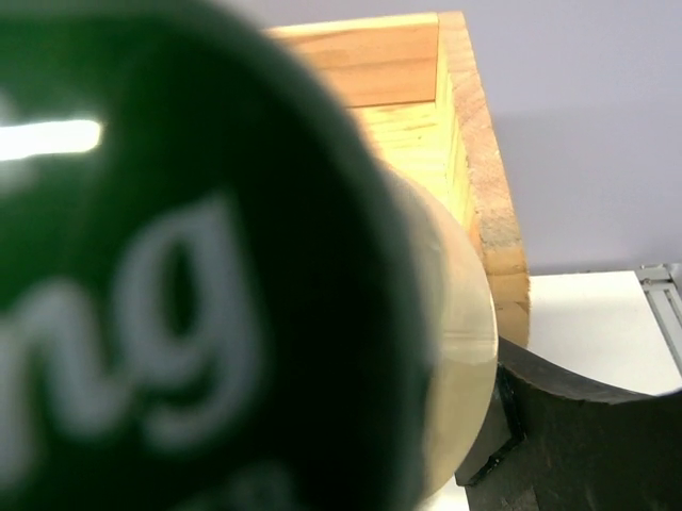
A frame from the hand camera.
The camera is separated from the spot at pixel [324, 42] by 250mm.
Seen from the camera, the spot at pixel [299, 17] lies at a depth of 349mm.
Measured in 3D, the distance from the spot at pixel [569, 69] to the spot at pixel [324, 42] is 261mm.
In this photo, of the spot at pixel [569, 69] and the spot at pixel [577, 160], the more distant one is the spot at pixel [577, 160].
